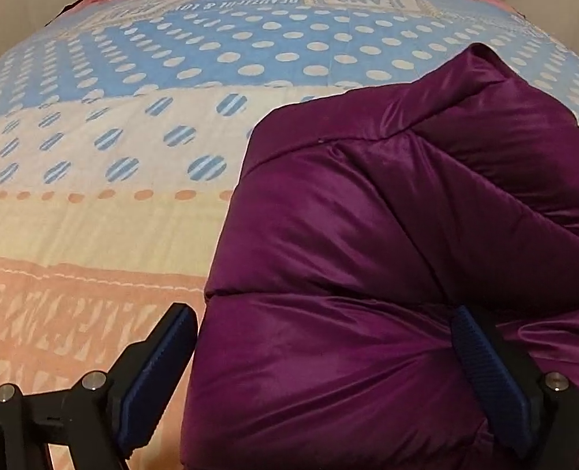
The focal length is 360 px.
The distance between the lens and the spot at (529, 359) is 0.069m.
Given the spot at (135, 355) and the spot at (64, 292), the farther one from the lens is the spot at (64, 292).
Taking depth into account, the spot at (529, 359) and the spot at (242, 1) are 0.765m apart.
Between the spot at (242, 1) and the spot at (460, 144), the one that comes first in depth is the spot at (460, 144).
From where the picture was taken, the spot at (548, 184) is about 0.081m away.
